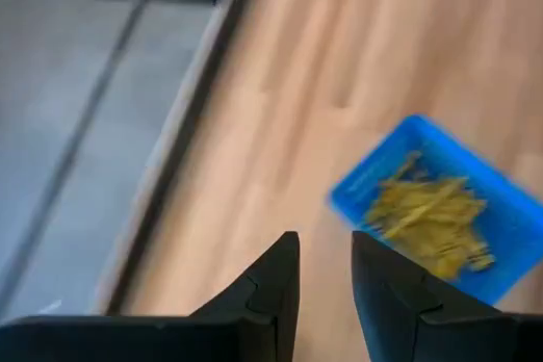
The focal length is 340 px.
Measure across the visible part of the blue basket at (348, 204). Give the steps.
Physical size ≈ 15.5 cm
Opposite edges: (366, 155), (526, 273)
Size in pixels = √((526 - 366)² + (273 - 155)²) = 199 px
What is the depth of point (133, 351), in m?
0.04
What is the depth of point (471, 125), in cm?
34.5
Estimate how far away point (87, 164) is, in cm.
161.1
